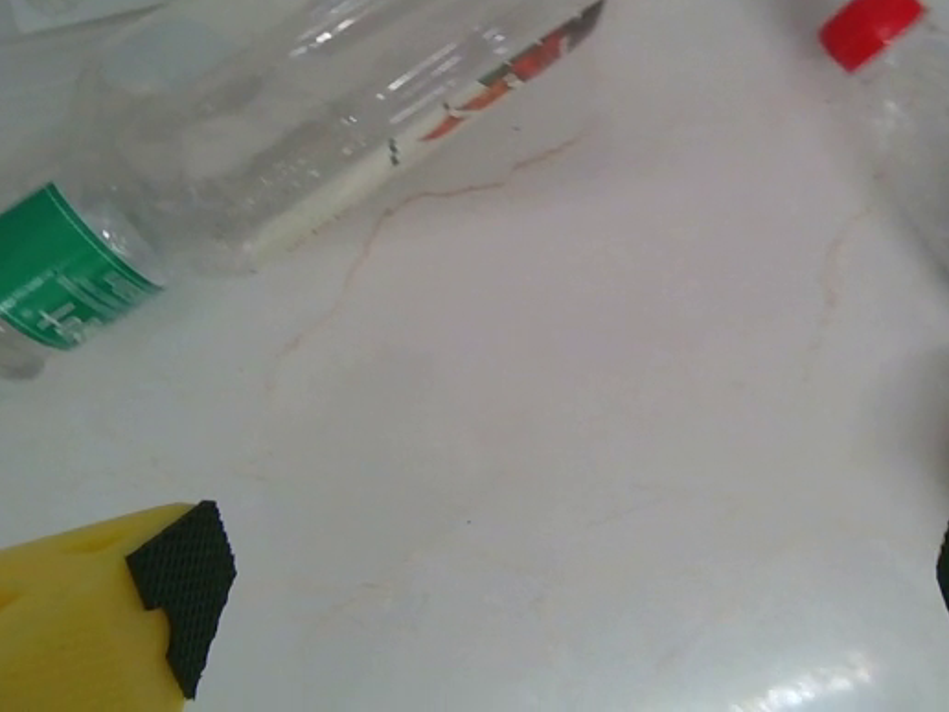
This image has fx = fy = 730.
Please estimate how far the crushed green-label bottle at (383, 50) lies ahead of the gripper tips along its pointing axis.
0.110 m
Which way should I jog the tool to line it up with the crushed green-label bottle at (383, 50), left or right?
left
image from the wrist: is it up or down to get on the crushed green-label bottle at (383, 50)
up
